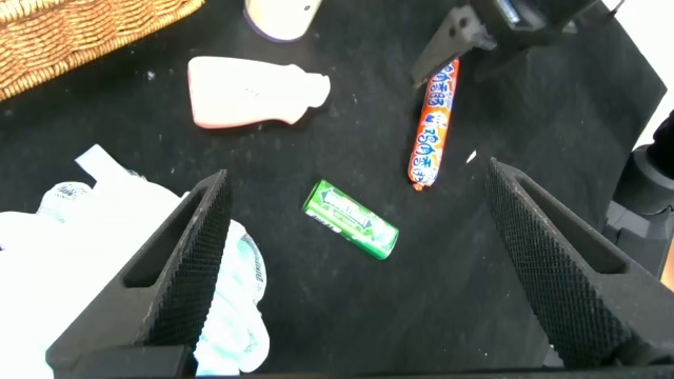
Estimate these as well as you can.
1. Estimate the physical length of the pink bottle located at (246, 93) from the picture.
0.112 m end to end.
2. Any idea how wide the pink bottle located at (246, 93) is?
Close to 0.047 m.
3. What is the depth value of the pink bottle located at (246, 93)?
0.259 m from the camera.
